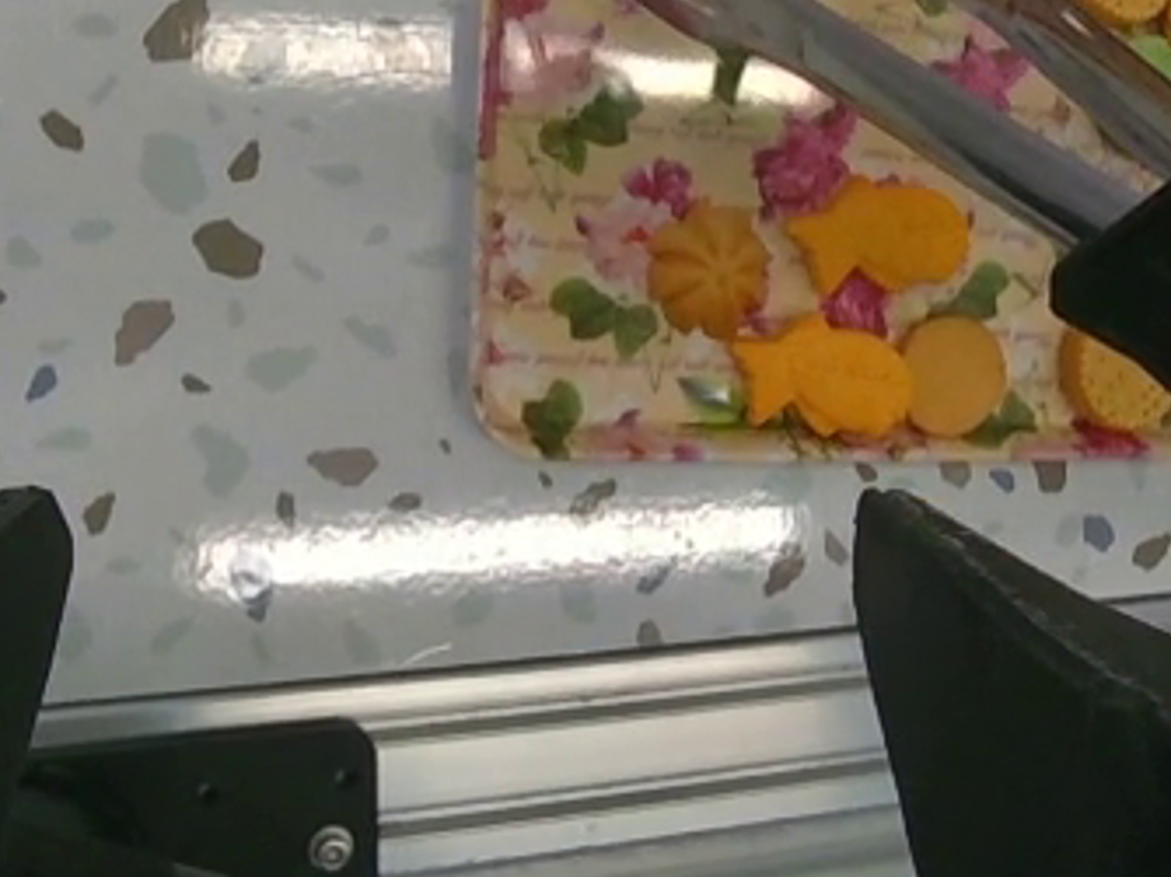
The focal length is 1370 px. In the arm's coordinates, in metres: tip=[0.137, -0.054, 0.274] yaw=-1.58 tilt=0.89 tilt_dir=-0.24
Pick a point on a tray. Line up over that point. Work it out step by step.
Tray: pixel (602, 131)
Spot straight below the gripper: (237, 378)
Offset right in the image ~ 0.112 m
Offset up in the image ~ 0.077 m
Image right, in the arm's axes = (cos(yaw), sin(yaw)) = (cos(-1.58), sin(-1.58)) = (-0.009, -1.000)
Image up, in the arm's axes = (-sin(yaw), cos(yaw)) = (1.000, -0.009)
Move = offset right * image right + offset up * image up = 0.112 * (-0.009, -1.000) + 0.077 * (1.000, -0.009) = (0.076, -0.113) m
Target = tip + move = (0.137, -0.054) + (0.076, -0.113) = (0.213, -0.167) m
Length of the move = sqrt(0.076**2 + (-0.113)**2) = 0.136 m
Lined up before the move (within 0.02 m)? 0.136 >= 0.02, so no
